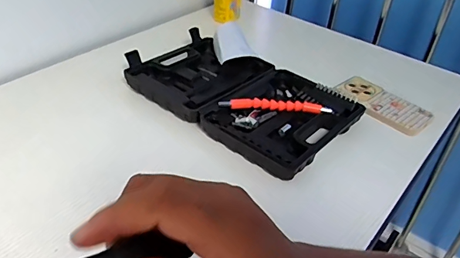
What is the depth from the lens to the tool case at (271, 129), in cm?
68.0
